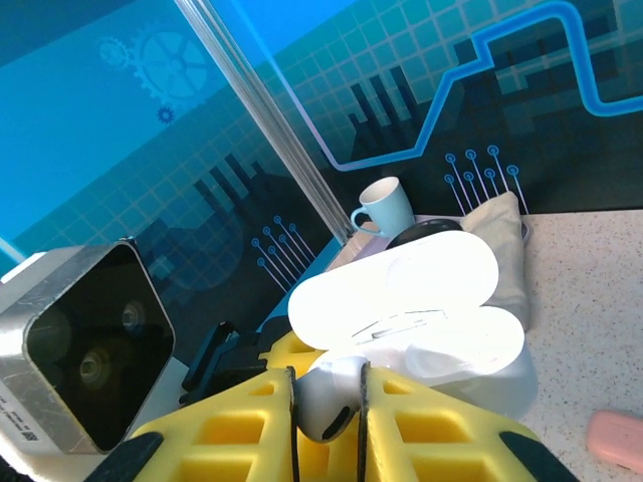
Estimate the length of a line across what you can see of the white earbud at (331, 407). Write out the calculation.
Actual size: about 1.6 cm
Opposite edges: (331, 362), (331, 440)
Size in the image = 440 - 362 = 78 px
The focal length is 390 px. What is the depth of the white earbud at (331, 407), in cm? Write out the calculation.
Distance from the camera = focal length * actual size / size in the image = 390 * 1.6 / 78 = 8.0 cm
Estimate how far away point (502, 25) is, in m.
0.48
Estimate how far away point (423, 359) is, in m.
0.10
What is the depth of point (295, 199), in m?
0.90
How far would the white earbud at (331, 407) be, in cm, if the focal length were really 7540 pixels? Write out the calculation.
Distance from the camera = focal length * actual size / size in the image = 7540 * 1.6 / 78 = 154.7 cm
